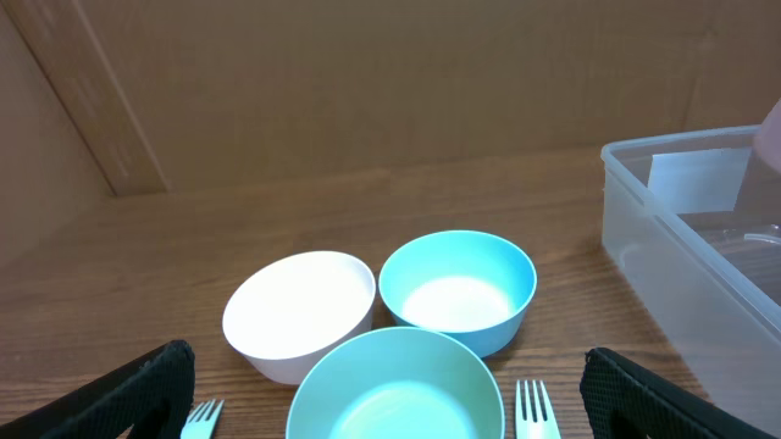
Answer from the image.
> Where do I need to move, side to side and up and down, to be pointing at the fork near <201, 420>?
About 130mm to the left and 170mm down.
> Give the horizontal offset in the image from the fingertips to the green bowl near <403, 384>.
About 9mm to the right, I think.
> What forward advance puts the fingertips level with the teal cup near <459, 274>?
240mm more.
> What advance is still needed to bring the fingertips level with the fork near <201, 420>?
111mm ahead.
